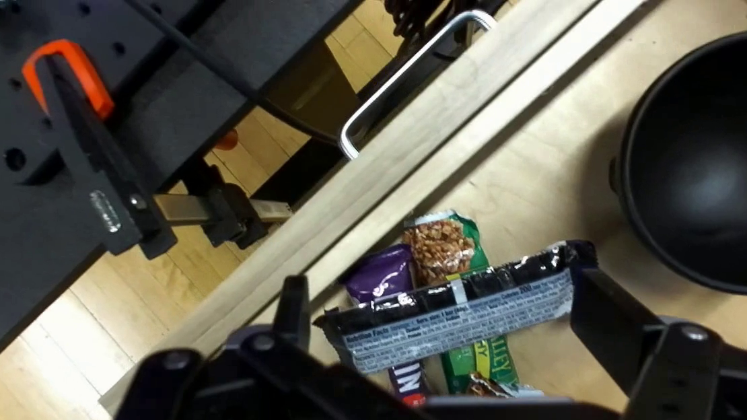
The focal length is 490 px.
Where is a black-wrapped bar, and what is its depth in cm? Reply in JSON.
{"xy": [462, 320], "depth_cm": 27.2}
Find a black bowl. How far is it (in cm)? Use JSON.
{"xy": [701, 168], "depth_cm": 27.3}
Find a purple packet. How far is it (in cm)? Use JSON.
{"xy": [383, 271], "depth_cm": 28.7}
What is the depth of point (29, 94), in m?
0.240
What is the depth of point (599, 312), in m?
0.143
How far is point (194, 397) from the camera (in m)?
0.102
